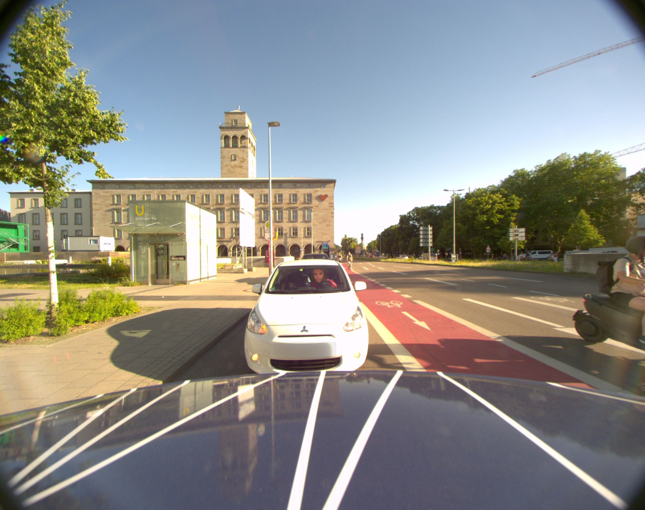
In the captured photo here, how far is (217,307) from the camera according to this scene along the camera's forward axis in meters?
7.07

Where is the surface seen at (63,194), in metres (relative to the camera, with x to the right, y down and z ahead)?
(-5.87, -1.41, 5.11)

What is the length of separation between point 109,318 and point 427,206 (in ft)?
264

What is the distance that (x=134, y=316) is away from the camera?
5895mm

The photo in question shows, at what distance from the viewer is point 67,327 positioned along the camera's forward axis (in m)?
4.55

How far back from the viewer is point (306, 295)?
401cm

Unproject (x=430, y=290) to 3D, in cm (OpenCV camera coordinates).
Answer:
(451, 141, 961)

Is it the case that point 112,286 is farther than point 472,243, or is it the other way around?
point 472,243

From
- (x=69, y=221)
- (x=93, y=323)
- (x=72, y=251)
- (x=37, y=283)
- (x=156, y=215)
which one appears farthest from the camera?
(x=69, y=221)

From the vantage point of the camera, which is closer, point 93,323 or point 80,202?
point 93,323

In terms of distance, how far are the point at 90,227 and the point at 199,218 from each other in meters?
70.4

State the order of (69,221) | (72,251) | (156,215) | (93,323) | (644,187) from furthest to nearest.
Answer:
(69,221), (644,187), (72,251), (156,215), (93,323)

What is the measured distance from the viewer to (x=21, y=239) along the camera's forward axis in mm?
47446

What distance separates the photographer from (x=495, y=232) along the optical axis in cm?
6247

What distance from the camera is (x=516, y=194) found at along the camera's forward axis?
5177 centimetres

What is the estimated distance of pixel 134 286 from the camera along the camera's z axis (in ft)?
36.5

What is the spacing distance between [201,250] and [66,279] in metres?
8.49

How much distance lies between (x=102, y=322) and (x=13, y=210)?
3628 inches

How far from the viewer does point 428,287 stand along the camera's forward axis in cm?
1069

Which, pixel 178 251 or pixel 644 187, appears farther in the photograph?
pixel 644 187

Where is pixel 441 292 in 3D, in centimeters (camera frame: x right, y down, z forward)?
(486, 143, 937)

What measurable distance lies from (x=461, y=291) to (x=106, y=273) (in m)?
19.3

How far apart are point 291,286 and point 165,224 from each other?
9934mm
